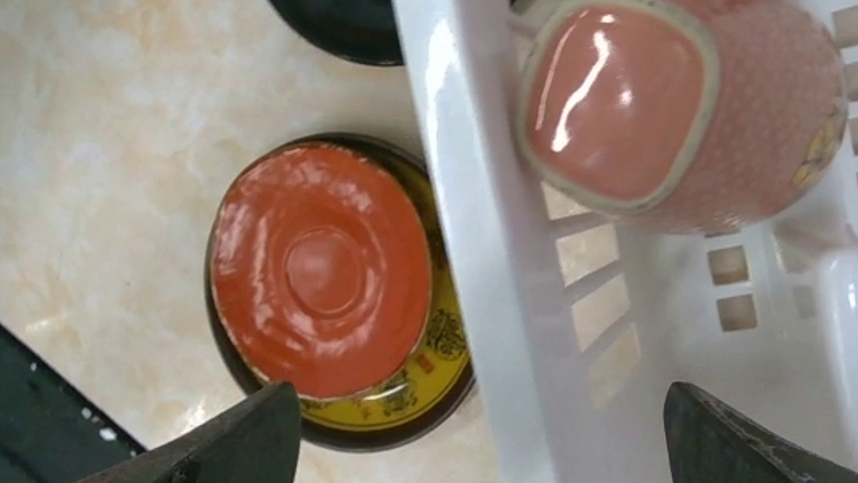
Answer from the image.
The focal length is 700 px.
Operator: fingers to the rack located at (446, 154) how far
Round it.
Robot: ~6 cm
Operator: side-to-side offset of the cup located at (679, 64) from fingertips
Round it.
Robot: right 4 cm
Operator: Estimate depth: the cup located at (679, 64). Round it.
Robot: ~15 cm
